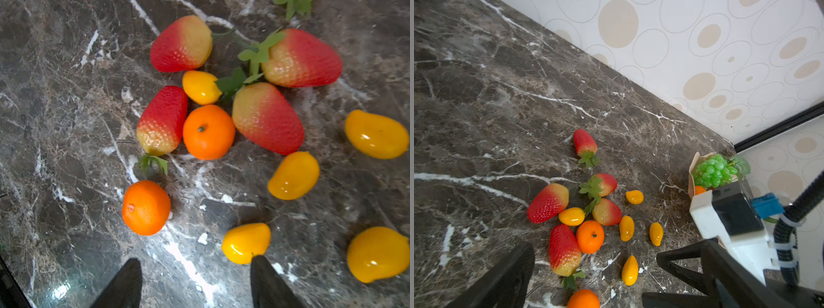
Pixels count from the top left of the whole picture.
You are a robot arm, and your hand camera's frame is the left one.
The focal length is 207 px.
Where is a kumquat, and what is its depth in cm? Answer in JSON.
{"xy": [246, 242], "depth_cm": 15.3}
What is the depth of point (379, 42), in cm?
16.0
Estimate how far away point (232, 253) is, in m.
0.156
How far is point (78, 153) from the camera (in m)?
0.223
